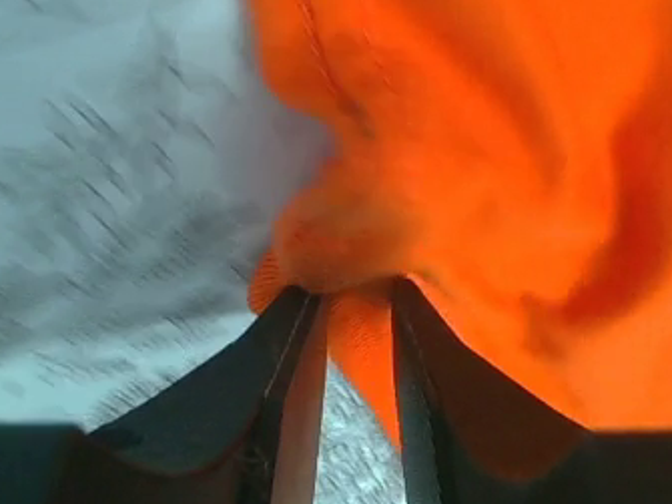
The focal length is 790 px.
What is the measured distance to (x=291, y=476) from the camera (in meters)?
0.089

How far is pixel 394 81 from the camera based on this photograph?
12.0 cm

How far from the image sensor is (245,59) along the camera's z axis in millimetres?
111

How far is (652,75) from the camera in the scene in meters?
0.139

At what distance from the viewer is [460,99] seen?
12.6cm

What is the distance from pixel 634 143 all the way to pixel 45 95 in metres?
0.106

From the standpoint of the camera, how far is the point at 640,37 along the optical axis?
13.2cm

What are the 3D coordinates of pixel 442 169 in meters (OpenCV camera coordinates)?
(0.018, -0.014, 0.135)

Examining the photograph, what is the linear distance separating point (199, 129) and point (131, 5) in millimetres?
23

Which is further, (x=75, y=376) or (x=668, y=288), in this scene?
(x=668, y=288)

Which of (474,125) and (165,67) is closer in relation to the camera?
(165,67)

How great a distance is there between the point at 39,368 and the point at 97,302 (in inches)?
0.75

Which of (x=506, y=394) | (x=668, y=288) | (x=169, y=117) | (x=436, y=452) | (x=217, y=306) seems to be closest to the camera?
(x=436, y=452)

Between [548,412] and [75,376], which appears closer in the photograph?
[548,412]

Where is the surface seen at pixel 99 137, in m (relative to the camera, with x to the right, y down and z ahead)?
(-0.034, -0.017, 0.114)

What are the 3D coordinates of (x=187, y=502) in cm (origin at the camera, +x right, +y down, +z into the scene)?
(-0.8, 1.4, 4.5)

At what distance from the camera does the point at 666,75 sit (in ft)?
0.456

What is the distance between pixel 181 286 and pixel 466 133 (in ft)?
0.185

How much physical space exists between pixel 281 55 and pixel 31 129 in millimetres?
36

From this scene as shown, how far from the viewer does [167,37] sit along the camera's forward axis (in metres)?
0.105

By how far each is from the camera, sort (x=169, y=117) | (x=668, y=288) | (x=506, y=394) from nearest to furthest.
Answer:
(x=506, y=394) < (x=169, y=117) < (x=668, y=288)

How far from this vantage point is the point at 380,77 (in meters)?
0.119

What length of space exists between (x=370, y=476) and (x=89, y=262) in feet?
0.373
